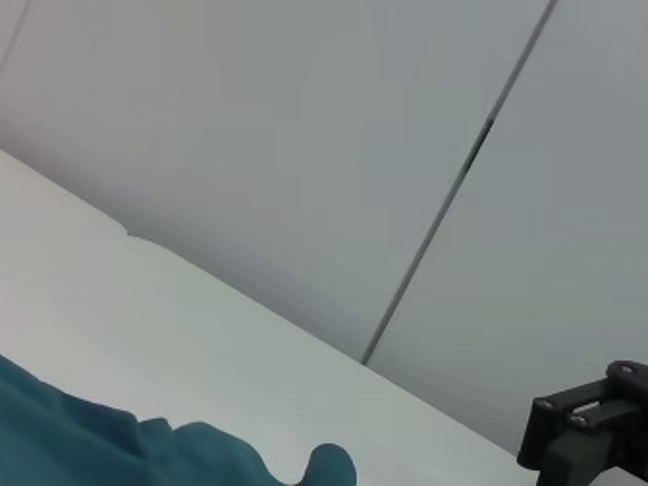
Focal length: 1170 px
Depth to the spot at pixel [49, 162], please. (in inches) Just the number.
38.6

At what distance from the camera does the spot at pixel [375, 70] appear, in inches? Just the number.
34.9

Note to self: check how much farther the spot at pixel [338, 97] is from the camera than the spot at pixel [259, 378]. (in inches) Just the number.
7.2

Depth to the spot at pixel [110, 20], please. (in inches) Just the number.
37.6

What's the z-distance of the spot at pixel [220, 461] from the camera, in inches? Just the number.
20.6

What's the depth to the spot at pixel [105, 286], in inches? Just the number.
29.2

